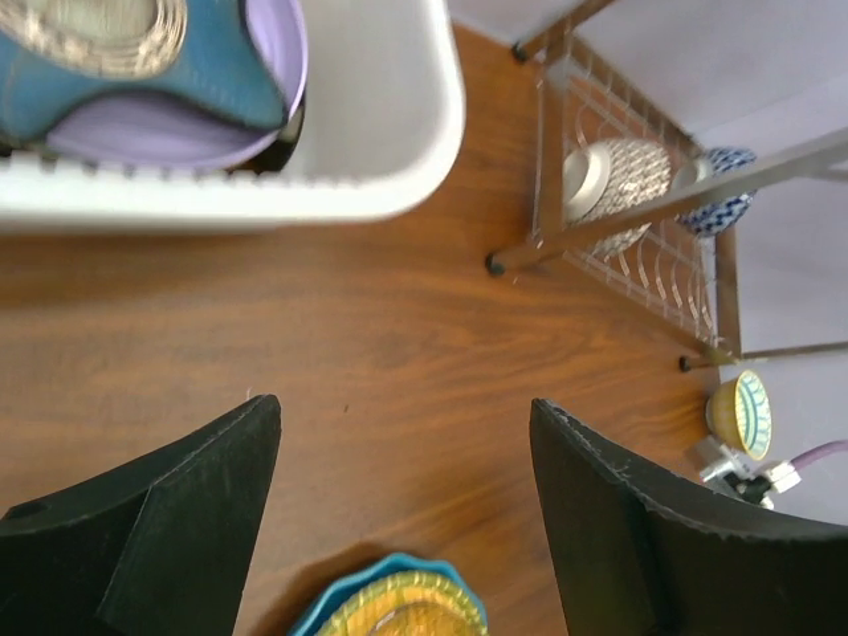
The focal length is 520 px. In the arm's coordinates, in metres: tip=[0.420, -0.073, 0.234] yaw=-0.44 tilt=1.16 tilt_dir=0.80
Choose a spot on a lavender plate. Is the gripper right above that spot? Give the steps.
Lavender plate: pixel (134, 129)
Spot straight below the gripper: (202, 421)
Error right in the image ≈ -0.063 m
Error up in the image ≈ 0.144 m
Image right, in the arm's axes = (cos(yaw), sin(yaw)) = (cos(-0.44), sin(-0.44)) = (0.905, -0.426)
Image up, in the arm's axes = (-sin(yaw), cos(yaw)) = (0.426, 0.905)
Move = error right × image right + error up × image up = -0.063 × (0.905, -0.426) + 0.144 × (0.426, 0.905) = (0.004, 0.157) m
New position = tip + move = (0.420, -0.073) + (0.004, 0.157) = (0.424, 0.084) m
Distance to move = √(0.004² + 0.157²) = 0.157 m
Lined up (within 0.02 m)? 0.157 ≥ 0.02, so no
